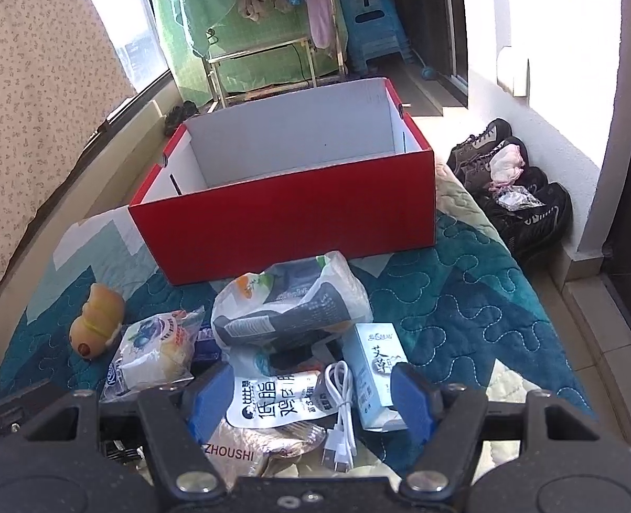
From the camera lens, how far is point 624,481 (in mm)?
43

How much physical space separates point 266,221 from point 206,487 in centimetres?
35.6

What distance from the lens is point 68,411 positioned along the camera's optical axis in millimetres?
72

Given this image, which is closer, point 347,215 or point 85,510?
point 85,510

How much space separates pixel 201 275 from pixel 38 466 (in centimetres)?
41.1

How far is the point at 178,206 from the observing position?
38.3 cm

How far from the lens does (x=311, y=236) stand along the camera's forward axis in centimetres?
41.3

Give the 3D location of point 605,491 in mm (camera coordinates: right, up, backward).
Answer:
(48, -38, -42)

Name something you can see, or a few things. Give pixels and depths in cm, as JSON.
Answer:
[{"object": "red box", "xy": [291, 213], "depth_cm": 39.4}]

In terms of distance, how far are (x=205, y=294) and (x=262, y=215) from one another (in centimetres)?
12.4

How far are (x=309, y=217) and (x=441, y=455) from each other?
0.345 metres

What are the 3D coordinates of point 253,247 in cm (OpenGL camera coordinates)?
(-6.8, 1.0, -42.3)

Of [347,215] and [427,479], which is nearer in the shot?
[427,479]

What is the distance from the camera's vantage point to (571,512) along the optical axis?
0.040 m

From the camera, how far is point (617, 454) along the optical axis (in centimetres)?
5.0

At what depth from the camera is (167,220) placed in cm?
39.4

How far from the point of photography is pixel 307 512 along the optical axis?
1.91 inches
